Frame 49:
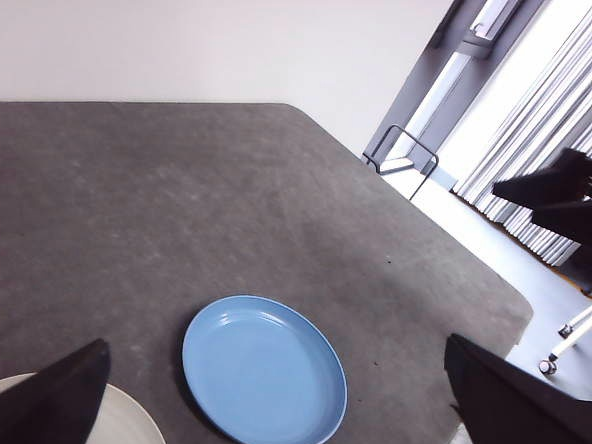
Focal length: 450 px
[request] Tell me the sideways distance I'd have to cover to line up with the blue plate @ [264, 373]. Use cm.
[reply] 1.9 cm to the left
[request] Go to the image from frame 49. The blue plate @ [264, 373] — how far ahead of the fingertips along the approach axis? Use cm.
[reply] 33.4 cm
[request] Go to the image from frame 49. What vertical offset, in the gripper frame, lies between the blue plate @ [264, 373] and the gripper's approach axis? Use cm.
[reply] 25.8 cm down
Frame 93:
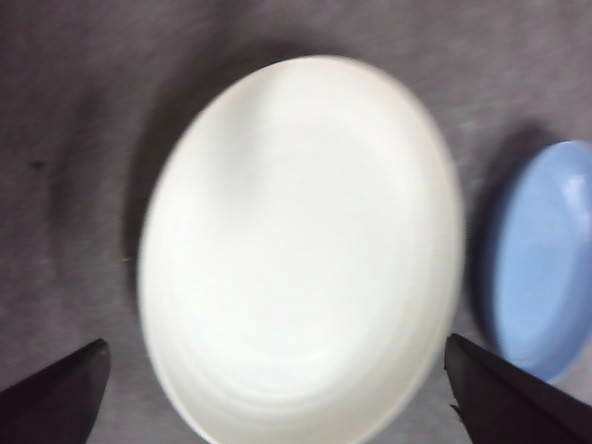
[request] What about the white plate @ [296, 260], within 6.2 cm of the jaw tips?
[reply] no
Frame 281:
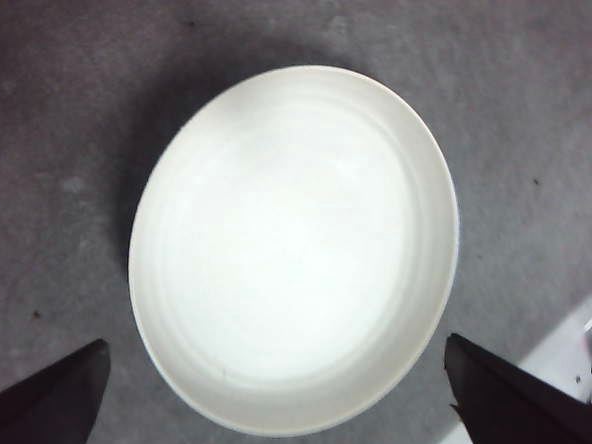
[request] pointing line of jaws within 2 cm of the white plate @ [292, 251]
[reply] no
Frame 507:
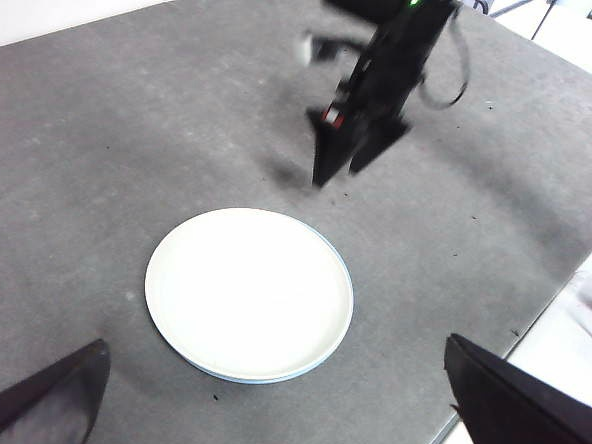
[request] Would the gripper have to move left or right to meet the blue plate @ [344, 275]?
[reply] right
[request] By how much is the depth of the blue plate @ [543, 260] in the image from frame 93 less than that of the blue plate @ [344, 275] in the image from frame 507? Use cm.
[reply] 11.0 cm
